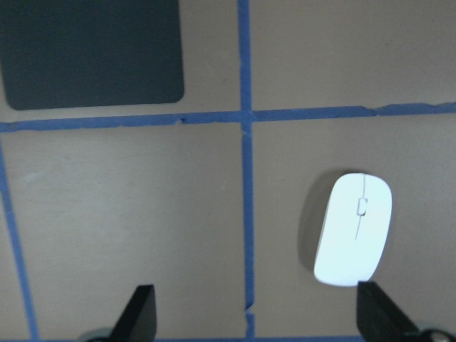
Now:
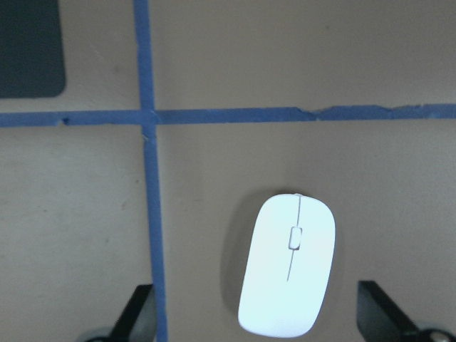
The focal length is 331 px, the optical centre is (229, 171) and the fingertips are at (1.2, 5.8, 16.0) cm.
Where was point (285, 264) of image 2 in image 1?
[354, 227]
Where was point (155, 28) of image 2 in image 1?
[254, 48]
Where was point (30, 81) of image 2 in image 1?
[157, 91]
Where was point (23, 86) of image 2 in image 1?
[152, 95]
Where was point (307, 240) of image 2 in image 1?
[371, 208]
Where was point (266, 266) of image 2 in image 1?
[339, 229]
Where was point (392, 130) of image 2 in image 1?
[435, 122]
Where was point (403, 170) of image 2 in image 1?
[443, 153]
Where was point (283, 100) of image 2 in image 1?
[351, 101]
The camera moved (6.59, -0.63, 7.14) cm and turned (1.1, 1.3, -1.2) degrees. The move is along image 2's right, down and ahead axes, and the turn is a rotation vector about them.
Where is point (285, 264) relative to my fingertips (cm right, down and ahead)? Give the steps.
In image 1: (354, 227)
Lens distortion: small
With the camera's turn undone = (354, 227) rotated by (-1.1, -1.3, 1.2) degrees = (345, 236)
Parallax in x = 345 − 285 = 60 px
Pixels from centre = 345 − 229 = 116 px
Depth = (focal length × move right − pixels from centre × move ahead) / parallax = (331 × 6.59 − 116 × 7.14) / 60 = (2181.29 − 828.24) / 60 = 1353.05 / 60 = 22.6 cm
Right of the camera = (x − centre x) × depth / focal length = (285 − 229) × 22.6 / 331 = 3.8 cm
Down from the camera = (y − centre y) × depth / focal length = (264 − 171) × 22.6 / 331 = 6.3 cm
Offset = (right, down, depth) − fingertips = (3.8, 6.3, 22.6) − (1.2, 5.8, 16.0) = (2.6, 0.5, 6.6) cm
Between the fingers? no
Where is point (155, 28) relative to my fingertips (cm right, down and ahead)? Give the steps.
In image 1: (254, 48)
Lens distortion: small
With the camera's turn undone = (254, 48) rotated by (-1.1, -1.3, 1.2) degrees = (249, 56)
Parallax in x = 249 − 155 = 94 px
Pixels from centre = 249 − 229 = 20 px
Depth = (focal length × move right − pixels from centre × move ahead) / parallax = (331 × 6.59 − 20 × 7.14) / 94 = (2181.29 − 142.8) / 94 = 2038.49 / 94 = 21.7 cm
Right of the camera = (x − centre x) × depth / focal length = (155 − 229) × 21.7 / 331 = -4.9 cm
Down from the camera = (y − centre y) × depth / focal length = (28 − 171) × 21.7 / 331 = -9.4 cm
Offset = (right, down, depth) − fingertips = (-4.9, -9.4, 21.7) − (1.2, 5.8, 16.0) = (-6.1, -15.2, 5.7) cm
Between the fingers? no
